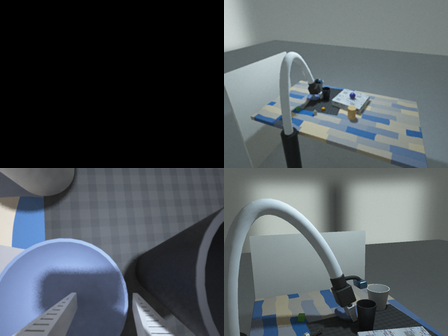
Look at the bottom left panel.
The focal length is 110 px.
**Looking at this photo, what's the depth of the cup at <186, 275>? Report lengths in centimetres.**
It's 4.0 cm away.

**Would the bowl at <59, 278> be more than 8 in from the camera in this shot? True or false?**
False.

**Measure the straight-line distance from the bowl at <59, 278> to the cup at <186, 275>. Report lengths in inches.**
Looks like 4.2 in.

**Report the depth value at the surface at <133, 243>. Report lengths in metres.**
I'd say 0.130 m.

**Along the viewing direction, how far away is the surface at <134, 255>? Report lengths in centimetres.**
Roughly 12.8 cm.

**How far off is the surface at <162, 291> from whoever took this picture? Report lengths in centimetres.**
6.1 cm or so.

